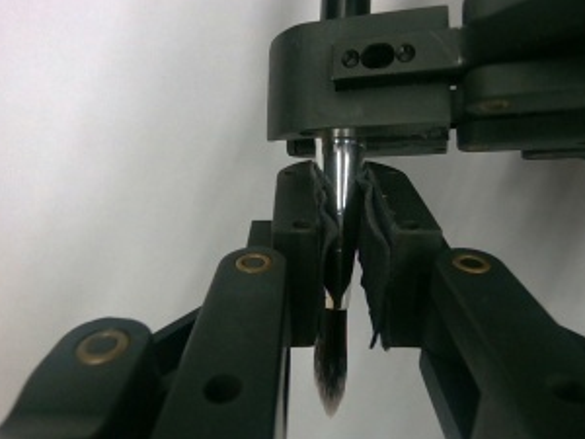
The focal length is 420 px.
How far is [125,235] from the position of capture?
0.15 metres

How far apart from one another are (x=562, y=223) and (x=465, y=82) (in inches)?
4.03

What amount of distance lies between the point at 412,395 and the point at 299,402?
40 millimetres

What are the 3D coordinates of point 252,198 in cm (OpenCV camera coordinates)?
(-1.4, -0.8, 15.2)

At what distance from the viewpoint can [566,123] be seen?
0.08 metres

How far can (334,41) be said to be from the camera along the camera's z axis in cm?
7.6

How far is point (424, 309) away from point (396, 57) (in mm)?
48

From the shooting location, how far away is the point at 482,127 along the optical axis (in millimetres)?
88

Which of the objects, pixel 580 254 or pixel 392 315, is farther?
pixel 580 254

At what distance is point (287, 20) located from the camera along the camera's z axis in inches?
5.96

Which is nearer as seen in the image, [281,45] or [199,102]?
[281,45]

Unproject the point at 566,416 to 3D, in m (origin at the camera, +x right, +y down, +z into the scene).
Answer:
(0.031, 0.022, 0.046)

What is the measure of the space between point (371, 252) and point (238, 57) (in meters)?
0.10

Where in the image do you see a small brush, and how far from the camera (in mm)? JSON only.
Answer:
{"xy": [332, 365], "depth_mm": 102}

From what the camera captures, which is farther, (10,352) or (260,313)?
(10,352)

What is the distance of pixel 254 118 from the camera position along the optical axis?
15.2 cm

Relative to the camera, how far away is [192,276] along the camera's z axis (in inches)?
6.03

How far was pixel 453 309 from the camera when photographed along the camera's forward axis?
0.07 metres
